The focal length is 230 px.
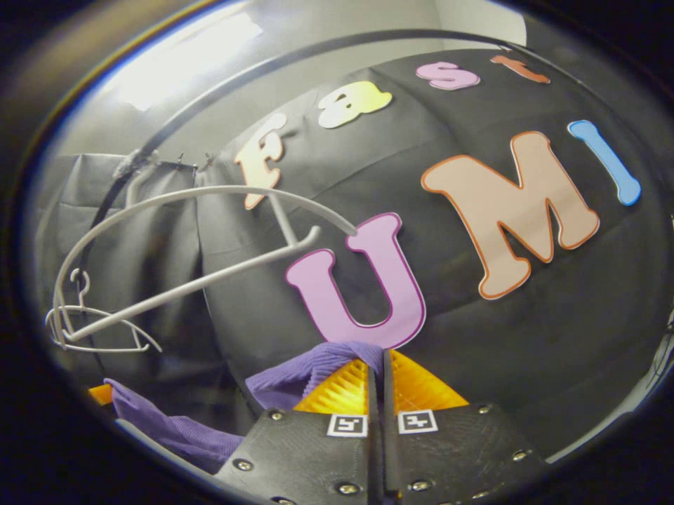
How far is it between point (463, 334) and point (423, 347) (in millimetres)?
84

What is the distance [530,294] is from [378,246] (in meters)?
0.321

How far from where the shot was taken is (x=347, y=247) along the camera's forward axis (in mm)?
480

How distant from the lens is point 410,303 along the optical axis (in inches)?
15.77

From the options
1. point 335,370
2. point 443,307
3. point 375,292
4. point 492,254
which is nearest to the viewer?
point 335,370

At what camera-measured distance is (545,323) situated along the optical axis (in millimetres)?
264

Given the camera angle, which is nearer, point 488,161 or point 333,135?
point 488,161

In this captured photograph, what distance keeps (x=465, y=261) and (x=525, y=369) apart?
0.291 meters

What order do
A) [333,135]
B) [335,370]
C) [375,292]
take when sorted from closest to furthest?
[335,370], [375,292], [333,135]

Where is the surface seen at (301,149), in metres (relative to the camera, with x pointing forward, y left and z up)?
(0.585, 0.113, 0.337)

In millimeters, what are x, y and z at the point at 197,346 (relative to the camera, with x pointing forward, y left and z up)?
(495, 409, -288)

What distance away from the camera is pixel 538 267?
0.947ft

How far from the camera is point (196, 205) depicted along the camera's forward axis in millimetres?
756

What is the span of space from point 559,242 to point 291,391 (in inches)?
19.15

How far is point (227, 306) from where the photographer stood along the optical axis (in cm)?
58.3

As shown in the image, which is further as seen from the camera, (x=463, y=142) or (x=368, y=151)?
(x=368, y=151)

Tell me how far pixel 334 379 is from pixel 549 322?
0.431 meters

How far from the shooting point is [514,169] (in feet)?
1.029

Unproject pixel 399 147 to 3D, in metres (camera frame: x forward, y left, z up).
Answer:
(0.445, -0.133, 0.272)

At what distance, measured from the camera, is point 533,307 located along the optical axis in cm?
28.5

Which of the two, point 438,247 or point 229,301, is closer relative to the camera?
point 438,247

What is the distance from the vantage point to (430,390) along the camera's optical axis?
3.15 inches

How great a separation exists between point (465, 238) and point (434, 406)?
0.367 m
